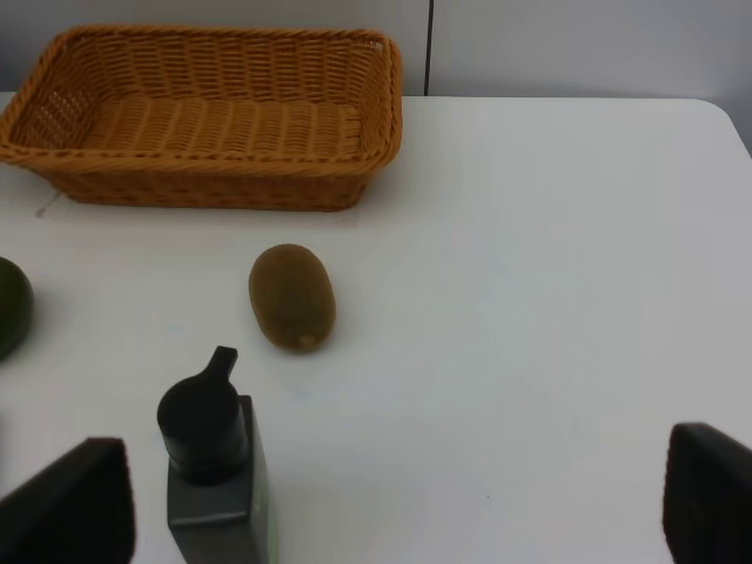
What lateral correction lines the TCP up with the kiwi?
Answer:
5.5 centimeters to the left
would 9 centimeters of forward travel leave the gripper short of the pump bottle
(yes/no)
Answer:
yes
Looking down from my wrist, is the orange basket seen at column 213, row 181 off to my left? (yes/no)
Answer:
yes
